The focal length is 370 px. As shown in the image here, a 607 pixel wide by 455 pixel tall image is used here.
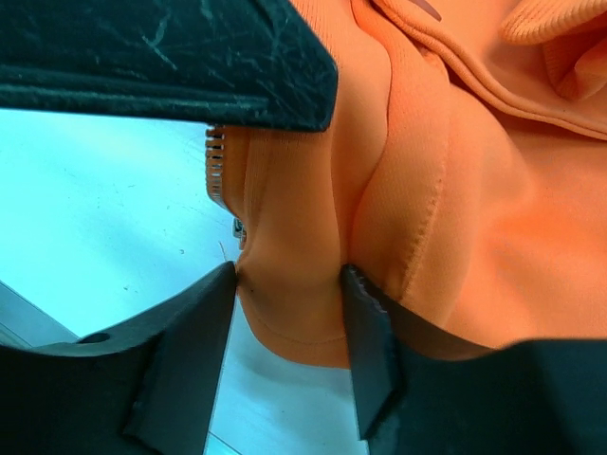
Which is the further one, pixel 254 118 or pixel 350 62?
pixel 350 62

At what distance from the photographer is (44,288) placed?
21.7 cm

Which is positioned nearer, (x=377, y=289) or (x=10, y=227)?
(x=377, y=289)

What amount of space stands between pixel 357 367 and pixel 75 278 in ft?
0.603

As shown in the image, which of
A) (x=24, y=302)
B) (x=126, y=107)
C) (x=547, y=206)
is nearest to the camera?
(x=126, y=107)

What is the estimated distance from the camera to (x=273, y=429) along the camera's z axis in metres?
0.177

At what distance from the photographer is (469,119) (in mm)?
132

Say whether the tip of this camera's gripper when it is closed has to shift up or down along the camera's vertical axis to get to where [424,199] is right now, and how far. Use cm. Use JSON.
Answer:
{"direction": "up", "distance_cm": 2.7}

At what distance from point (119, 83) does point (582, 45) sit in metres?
0.168

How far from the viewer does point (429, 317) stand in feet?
0.408

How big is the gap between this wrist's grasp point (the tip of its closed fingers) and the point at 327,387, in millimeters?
66

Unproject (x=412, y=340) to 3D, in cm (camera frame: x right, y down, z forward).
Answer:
(2.2, 2.2, 7.4)

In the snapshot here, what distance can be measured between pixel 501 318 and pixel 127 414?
141mm

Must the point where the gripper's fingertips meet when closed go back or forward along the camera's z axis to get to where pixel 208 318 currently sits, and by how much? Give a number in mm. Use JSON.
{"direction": "back", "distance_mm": 45}

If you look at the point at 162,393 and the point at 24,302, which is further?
the point at 24,302

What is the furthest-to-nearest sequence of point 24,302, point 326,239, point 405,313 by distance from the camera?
point 24,302 → point 326,239 → point 405,313

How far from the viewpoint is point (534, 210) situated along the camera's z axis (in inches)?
6.36

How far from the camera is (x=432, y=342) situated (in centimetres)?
7.3

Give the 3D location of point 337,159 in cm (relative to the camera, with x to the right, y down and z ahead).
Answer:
(1.0, -2.2, 11.0)

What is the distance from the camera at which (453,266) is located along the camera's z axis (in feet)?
0.398

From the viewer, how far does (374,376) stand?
3.25 inches

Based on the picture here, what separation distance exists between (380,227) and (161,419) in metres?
0.080

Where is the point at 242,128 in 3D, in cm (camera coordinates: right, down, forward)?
(-1.5, -2.6, 9.3)

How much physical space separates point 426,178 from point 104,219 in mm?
190

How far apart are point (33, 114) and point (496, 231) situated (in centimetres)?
29.3

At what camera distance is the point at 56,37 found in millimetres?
57

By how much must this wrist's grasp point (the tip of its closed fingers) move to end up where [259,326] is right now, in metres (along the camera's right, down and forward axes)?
(-0.012, 0.021, 0.000)
